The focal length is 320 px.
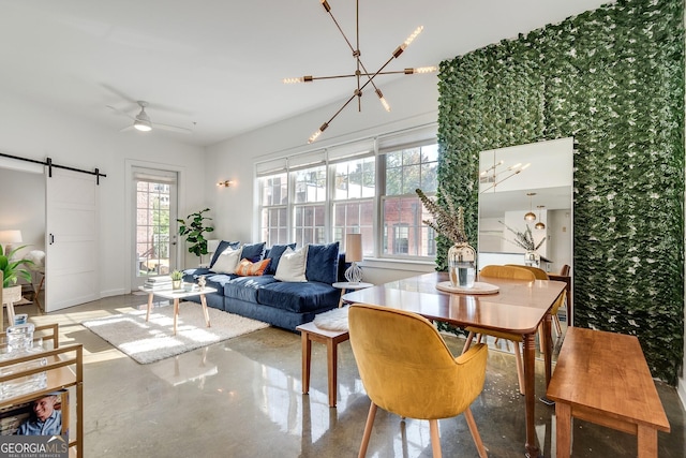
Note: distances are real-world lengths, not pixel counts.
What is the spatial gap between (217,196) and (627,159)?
6243 millimetres

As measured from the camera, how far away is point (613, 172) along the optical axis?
8.35 feet

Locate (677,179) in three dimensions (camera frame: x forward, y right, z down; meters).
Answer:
(2.30, 2.42, -0.36)

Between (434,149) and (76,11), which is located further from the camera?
(434,149)

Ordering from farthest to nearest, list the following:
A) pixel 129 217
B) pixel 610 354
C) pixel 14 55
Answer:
pixel 129 217 → pixel 14 55 → pixel 610 354

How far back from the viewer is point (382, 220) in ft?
13.5

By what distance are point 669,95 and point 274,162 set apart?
4.70 metres

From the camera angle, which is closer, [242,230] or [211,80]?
[211,80]

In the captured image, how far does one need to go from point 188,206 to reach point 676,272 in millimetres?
6955

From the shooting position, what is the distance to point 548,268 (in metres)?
2.83

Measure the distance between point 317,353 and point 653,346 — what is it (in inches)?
104

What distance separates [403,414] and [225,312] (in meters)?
3.55

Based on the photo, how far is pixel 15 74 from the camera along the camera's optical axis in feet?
12.1

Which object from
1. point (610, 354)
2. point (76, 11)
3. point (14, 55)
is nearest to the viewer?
point (610, 354)

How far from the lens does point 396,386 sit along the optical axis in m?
1.27

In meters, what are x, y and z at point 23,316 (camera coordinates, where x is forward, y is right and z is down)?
(1.46, -1.46, 0.40)

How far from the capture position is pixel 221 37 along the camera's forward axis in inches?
117

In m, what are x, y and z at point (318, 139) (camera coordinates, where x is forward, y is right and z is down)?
(4.68, -0.35, -1.31)

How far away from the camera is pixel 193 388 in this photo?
2.29 meters

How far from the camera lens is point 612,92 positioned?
254cm

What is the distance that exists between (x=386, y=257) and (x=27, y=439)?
3392mm

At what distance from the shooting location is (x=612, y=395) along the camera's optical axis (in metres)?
1.23

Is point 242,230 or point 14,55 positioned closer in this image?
point 14,55
